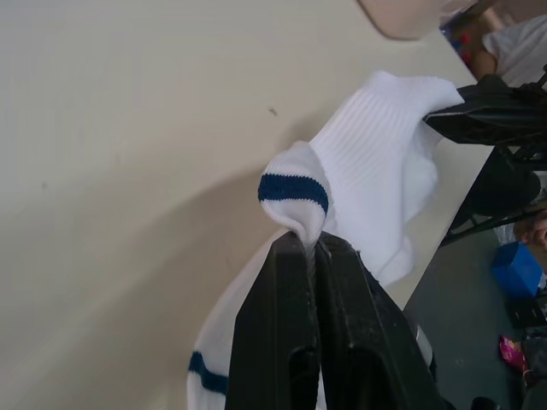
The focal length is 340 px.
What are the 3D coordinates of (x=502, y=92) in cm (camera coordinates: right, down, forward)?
(13.4, -6.6, 19.5)

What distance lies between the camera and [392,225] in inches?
5.96

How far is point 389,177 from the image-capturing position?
15.1cm

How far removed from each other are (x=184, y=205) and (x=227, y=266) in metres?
0.038

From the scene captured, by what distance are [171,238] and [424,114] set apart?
0.471 feet

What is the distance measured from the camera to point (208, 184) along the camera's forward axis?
0.187m

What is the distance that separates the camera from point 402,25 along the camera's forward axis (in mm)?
400

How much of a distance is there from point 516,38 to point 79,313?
58.00 inches

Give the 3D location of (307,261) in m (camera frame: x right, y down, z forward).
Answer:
(0.008, 0.013, 0.076)

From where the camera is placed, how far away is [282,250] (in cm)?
7.9

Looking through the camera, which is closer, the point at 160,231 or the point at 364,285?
the point at 364,285

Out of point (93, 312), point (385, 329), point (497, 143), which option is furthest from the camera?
point (497, 143)

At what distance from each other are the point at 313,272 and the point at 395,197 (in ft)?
0.280

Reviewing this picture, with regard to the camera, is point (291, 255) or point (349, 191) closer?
point (291, 255)

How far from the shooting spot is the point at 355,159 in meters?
0.150

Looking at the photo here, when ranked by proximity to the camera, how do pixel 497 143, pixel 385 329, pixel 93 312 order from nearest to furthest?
pixel 385 329, pixel 93 312, pixel 497 143

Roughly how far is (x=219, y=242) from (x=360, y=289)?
117 millimetres

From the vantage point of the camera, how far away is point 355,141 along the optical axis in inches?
5.99

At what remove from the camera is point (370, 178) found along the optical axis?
15.0 cm

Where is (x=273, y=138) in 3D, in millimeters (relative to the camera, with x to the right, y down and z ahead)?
(-1, -45, 230)

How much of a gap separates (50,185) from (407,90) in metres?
0.176

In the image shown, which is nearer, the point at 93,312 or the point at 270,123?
the point at 93,312

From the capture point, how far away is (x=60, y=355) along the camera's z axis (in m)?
0.123
